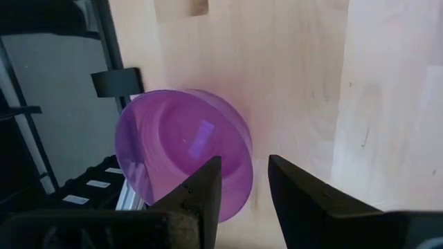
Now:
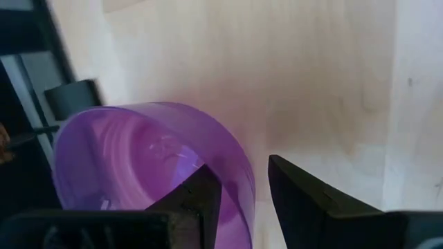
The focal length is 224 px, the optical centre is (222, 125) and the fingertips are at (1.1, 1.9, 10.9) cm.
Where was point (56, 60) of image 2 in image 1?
[106, 50]
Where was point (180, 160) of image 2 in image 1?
[199, 133]
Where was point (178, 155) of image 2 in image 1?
[199, 128]
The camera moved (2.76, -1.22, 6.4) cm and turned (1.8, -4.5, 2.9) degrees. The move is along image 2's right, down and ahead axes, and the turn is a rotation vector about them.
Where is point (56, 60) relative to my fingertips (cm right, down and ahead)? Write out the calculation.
Match in image 1: (106, 50)
Lens distortion: small
Without the rotation = (106, 50) rotated by (-1.8, 4.5, -2.9) degrees = (125, 66)
Disparity in x = 125 - 56 = 69 px
Pixels from centre = 125 - 222 = -97 px
Depth = (focal length · move right - pixels from centre · move ahead) / disparity = (224 · 2.76 - (-97) · 6.4) / 69 = (618.24 - (-620.8)) / 69 = 1239.04 / 69 = 18.0 cm
Right of the camera ≈ -13.5 cm
Down from the camera ≈ -5.3 cm
From the fingertips = (right, down, depth) - fingertips = (-13.5, -5.3, 18.0) - (1.1, 1.9, 10.9) = (-14.6, -7.2, 7.1) cm
If I closed now, would that point be between the fingertips? no
